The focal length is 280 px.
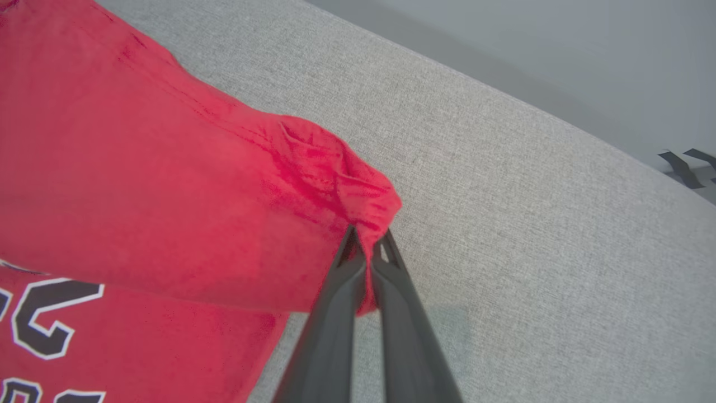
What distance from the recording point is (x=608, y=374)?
0.181 metres

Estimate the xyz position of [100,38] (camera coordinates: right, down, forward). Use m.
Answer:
(-0.170, -0.108, 0.173)

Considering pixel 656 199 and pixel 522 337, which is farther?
pixel 656 199

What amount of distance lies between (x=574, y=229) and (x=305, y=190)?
0.632ft

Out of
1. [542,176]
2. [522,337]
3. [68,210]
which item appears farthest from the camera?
[542,176]

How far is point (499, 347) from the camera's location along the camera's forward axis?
174 millimetres

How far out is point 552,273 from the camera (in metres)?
0.186

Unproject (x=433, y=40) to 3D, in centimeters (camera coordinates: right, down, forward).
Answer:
(11.4, -23.9, 40.4)

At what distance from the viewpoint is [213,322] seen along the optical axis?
0.155 metres

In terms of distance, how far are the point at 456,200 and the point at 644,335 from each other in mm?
175

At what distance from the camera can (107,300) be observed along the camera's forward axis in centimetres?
15.0

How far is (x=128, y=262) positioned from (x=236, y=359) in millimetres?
81

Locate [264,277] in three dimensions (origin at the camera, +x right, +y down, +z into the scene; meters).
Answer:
(-0.053, 0.044, 0.159)

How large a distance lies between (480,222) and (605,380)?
0.142 metres

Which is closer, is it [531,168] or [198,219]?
[198,219]

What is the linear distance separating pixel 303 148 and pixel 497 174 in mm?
137

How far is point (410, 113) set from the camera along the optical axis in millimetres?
197

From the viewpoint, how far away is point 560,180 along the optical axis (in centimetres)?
20.3

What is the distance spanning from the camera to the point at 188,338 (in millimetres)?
152

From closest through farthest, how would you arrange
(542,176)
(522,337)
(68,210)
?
(68,210) < (522,337) < (542,176)

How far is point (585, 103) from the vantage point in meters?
0.401

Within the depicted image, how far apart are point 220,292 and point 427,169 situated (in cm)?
15.0
